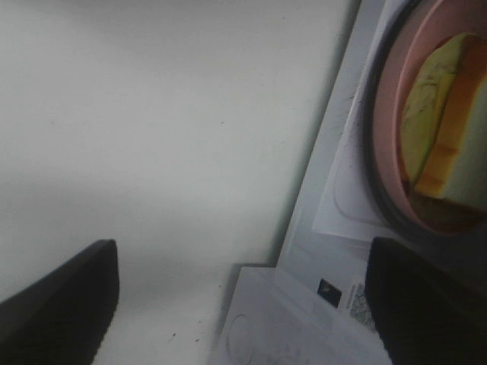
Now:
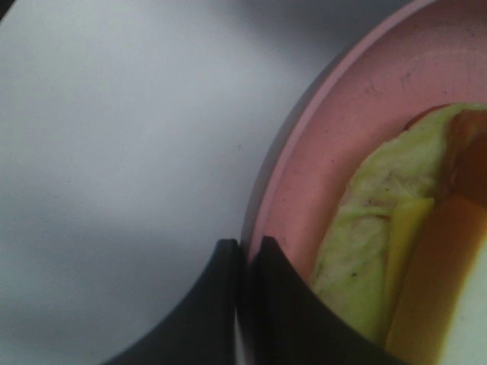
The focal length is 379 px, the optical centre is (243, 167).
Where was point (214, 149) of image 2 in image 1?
[26, 142]
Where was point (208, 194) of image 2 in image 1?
[40, 191]
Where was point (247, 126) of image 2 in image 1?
[58, 107]
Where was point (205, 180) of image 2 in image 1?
[30, 178]
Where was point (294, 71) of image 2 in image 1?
[92, 30]
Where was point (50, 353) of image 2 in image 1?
out of view
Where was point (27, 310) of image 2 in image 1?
out of view
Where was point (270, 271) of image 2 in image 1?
on the gripper
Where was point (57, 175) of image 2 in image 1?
out of view
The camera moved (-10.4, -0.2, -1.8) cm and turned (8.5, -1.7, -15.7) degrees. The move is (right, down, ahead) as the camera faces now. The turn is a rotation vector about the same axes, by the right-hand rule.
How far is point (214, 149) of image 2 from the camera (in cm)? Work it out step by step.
Match in image 1: (26, 142)
Lens distortion: small
Corrected for the turn = (26, 142) rotated by (-8.5, 1.7, 15.7) degrees = (49, 143)
Shift in x = 49 - 214 = -165 px
Pixels from centre = 49 - 243 = -194 px
Depth = (focal length * move right - pixels from centre * move ahead) / shift = (379 * (-10.4) - (-194) * (-1.8)) / (-165) = (-3941.6 - 349.2) / (-165) = -4290.8 / (-165) = 26.0 cm
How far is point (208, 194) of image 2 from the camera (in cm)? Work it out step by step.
Match in image 1: (40, 191)
Lens distortion: small
Corrected for the turn = (40, 191) rotated by (-8.5, 1.7, 15.7) degrees = (46, 192)
Shift in x = 46 - 208 = -162 px
Pixels from centre = 46 - 243 = -197 px
Depth = (focal length * move right - pixels from centre * move ahead) / shift = (379 * (-10.4) - (-197) * (-1.8)) / (-162) = (-3941.6 - 354.6) / (-162) = -4296.2 / (-162) = 26.5 cm
